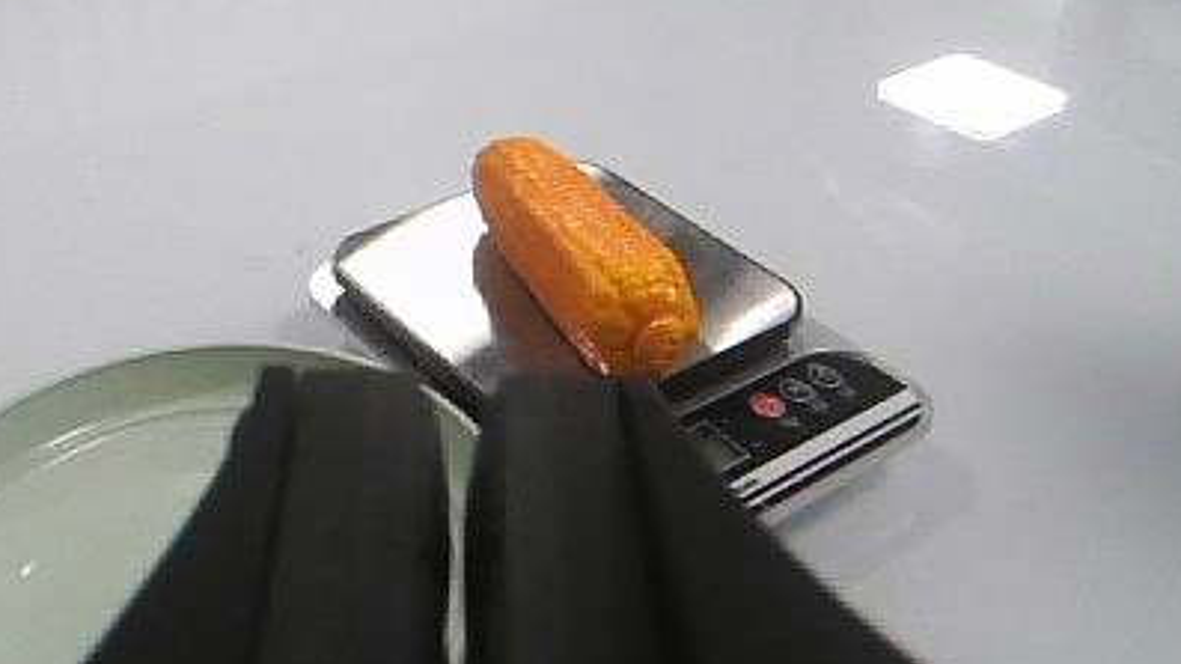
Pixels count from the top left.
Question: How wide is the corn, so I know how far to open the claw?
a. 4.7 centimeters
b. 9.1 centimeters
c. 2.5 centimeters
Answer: a

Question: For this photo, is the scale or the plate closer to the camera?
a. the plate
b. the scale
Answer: a

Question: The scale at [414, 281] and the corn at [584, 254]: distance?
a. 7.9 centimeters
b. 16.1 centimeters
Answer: a

